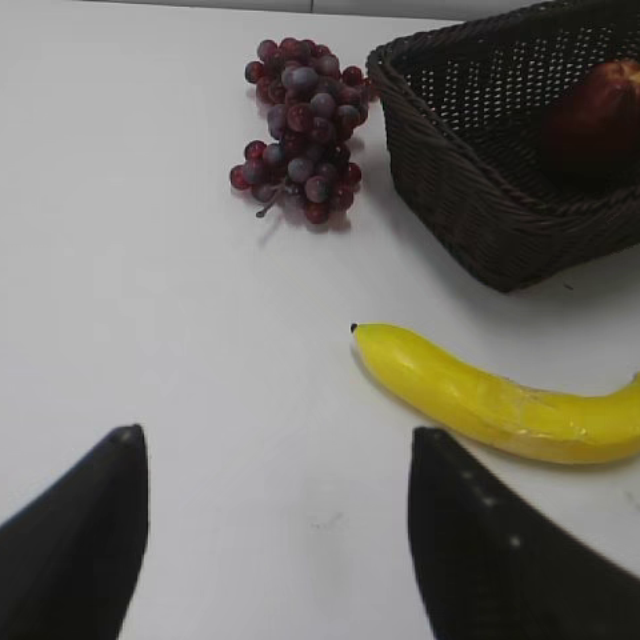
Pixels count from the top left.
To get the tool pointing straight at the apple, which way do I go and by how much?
Slide 0.223 metres to the right and 0.032 metres up.
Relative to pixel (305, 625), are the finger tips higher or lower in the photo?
In the photo, the finger tips appear higher than pixel (305, 625).
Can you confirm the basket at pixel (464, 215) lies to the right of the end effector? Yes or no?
yes
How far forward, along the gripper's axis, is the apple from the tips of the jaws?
0.367 metres or so.
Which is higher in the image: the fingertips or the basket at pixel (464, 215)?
The basket at pixel (464, 215) is higher in the image.
